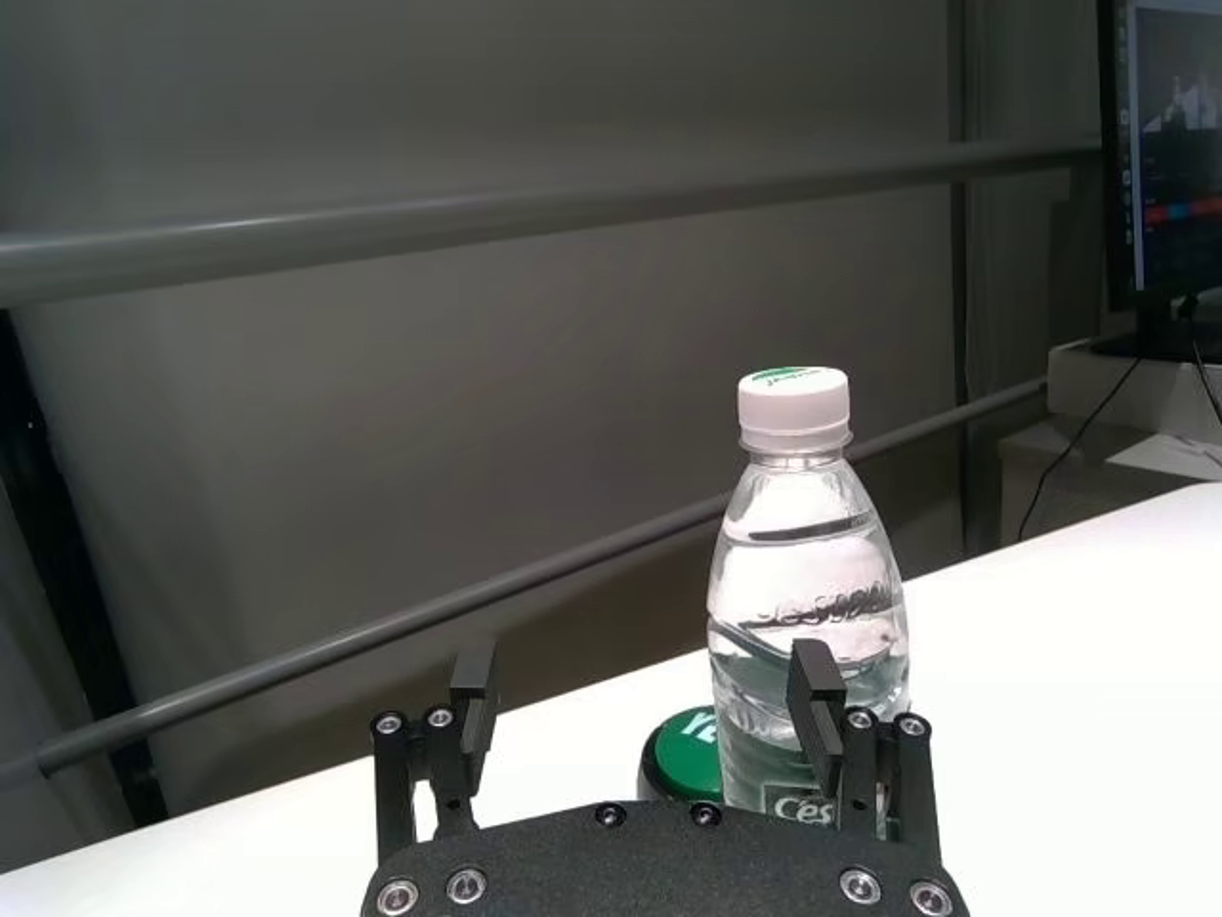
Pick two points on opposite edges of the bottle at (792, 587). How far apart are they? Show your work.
Real size ≈ 5.5 cm
Opposite edges: (707, 597), (901, 575)
Size in the image = sqrt((901 - 707)^2 + (597 - 575)^2) = 195 px
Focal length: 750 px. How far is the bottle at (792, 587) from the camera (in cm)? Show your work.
Depth = focal length * real size / size in the image = 750 * 5.5 / 195 = 21.2 cm
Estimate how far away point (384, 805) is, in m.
0.130
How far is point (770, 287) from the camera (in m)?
1.061
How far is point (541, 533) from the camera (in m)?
0.940
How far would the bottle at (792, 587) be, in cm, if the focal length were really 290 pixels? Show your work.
Depth = focal length * real size / size in the image = 290 * 5.5 / 195 = 8.2 cm
